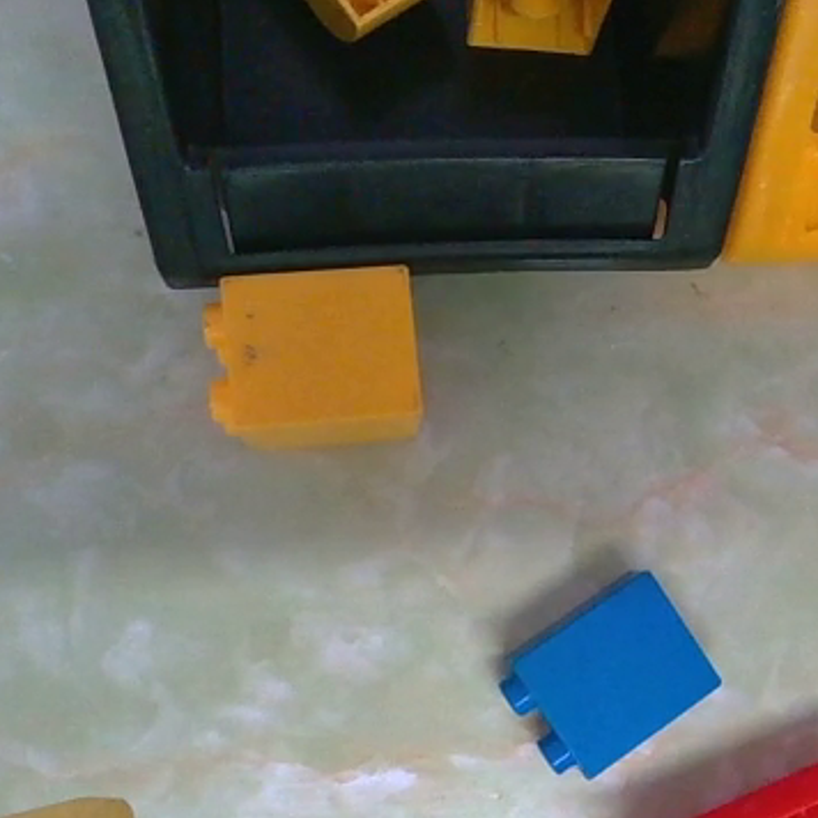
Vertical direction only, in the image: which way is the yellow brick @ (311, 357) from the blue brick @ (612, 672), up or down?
up
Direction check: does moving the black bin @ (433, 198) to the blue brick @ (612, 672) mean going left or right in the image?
right
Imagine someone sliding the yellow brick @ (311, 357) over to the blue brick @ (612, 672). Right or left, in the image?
right
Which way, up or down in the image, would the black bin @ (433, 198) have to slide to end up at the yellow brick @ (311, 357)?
down
